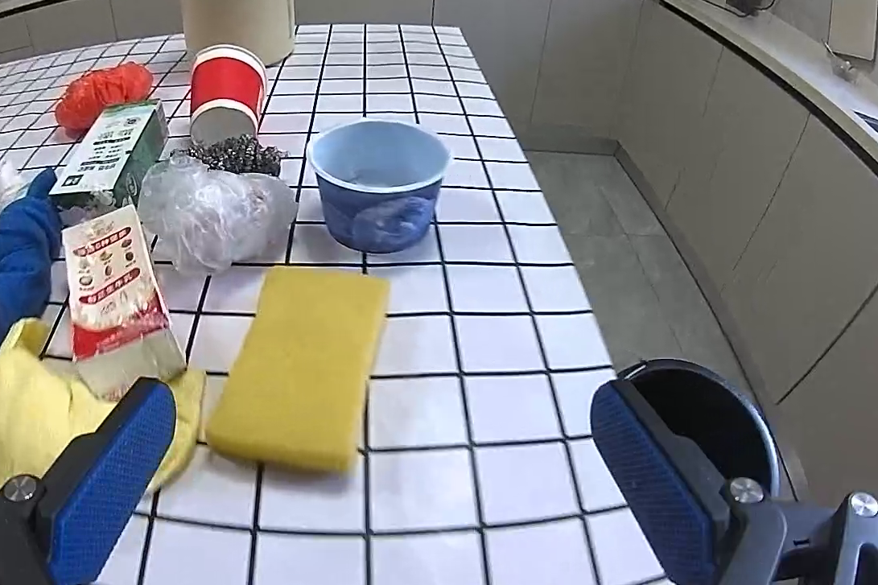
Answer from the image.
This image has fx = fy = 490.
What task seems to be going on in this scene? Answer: The gripper seems to be clearing or sorting assorted items on a table, perhaps throwing rubbish into a bin.
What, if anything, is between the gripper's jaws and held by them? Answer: Nothing is being held
Estimate the yellow sponge near (302, 378)'s real width, not how big it looks in the image. Tell me briefly. Answer: Edge to edge, the yellow sponge near (302, 378) spans 2.4 inches.
Guess how far the steel scourer near (237, 157) is from the lens. Answer in a sentence. Answer: In camera coordinates, the steel scourer near (237, 157) has a depth of 12.2 inches.
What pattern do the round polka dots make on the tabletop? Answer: The tabletop has no polka dots; it has a grid of dark lines on white.
